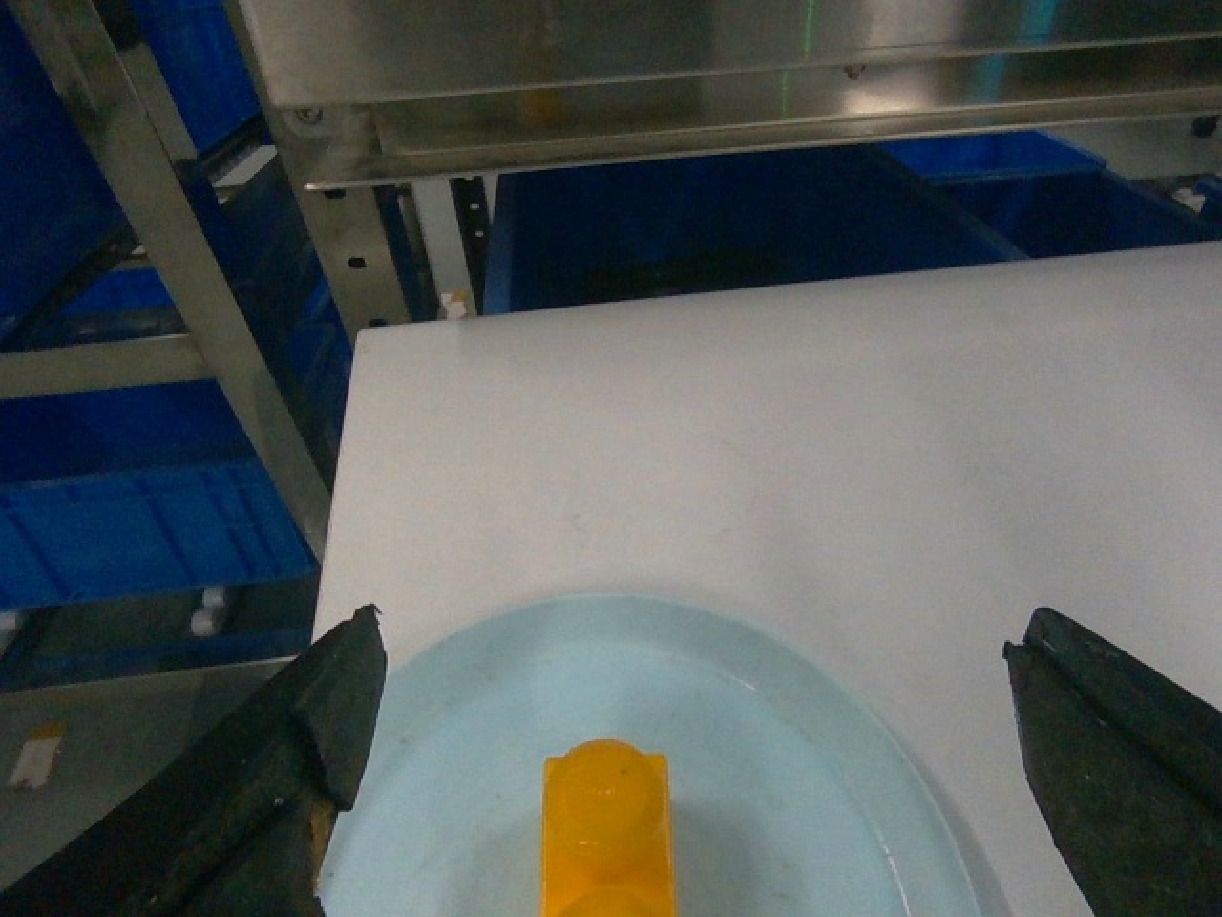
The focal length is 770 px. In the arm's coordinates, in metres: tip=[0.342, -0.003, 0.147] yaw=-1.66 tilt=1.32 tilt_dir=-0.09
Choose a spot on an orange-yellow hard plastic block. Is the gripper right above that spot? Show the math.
Orange-yellow hard plastic block: at (608, 864)
Where the gripper would land: (688, 886)
Offset right in the image: about -0.017 m
Offset up in the image: about 0.002 m
Image right, in the arm's axes = (cos(yaw), sin(yaw)) = (cos(-1.66), sin(-1.66)) = (-0.089, -0.996)
Image up, in the arm's axes = (-sin(yaw), cos(yaw)) = (0.996, -0.089)
Move = offset right * image right + offset up * image up = -0.017 * (-0.089, -0.996) + 0.002 * (0.996, -0.089) = (0.004, 0.017) m
Target = tip + move = (0.342, -0.003) + (0.004, 0.017) = (0.346, 0.014) m
Length of the move = sqrt(0.004^2 + 0.017^2) = 0.017 m
Lined up (within 0.02 m)? 0.017 < 0.02, so yes
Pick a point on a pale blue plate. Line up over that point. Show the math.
Pale blue plate: at (804, 810)
Where the gripper would land: (688, 886)
Offset right in the image: about 0.035 m
Offset up in the image: about 0.029 m
Image right, in the arm's axes = (cos(yaw), sin(yaw)) = (cos(-1.66), sin(-1.66)) = (-0.089, -0.996)
Image up, in the arm's axes = (-sin(yaw), cos(yaw)) = (0.996, -0.089)
Move = offset right * image right + offset up * image up = 0.035 * (-0.089, -0.996) + 0.029 * (0.996, -0.089) = (0.026, -0.037) m
Target = tip + move = (0.342, -0.003) + (0.026, -0.037) = (0.368, -0.040) m
Length of the move = sqrt(0.026^2 + (-0.037)^2) = 0.045 m
Lined up already (within 0.02 m)? 0.045 >= 0.02, so no
